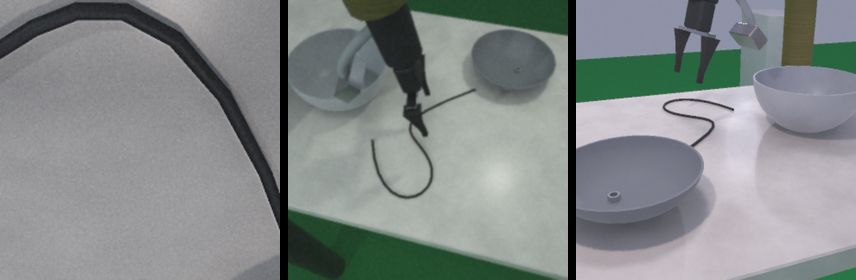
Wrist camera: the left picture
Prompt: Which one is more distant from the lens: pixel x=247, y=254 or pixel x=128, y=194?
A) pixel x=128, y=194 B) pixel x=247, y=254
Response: B) pixel x=247, y=254

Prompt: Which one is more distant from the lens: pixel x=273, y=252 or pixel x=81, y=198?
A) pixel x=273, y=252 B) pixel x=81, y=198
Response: A) pixel x=273, y=252

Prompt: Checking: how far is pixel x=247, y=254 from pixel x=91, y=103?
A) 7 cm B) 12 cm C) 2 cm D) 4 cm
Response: B) 12 cm

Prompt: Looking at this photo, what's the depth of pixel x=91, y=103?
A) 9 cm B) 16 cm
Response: B) 16 cm

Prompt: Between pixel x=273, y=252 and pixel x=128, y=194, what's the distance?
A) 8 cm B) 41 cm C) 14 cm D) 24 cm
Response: A) 8 cm

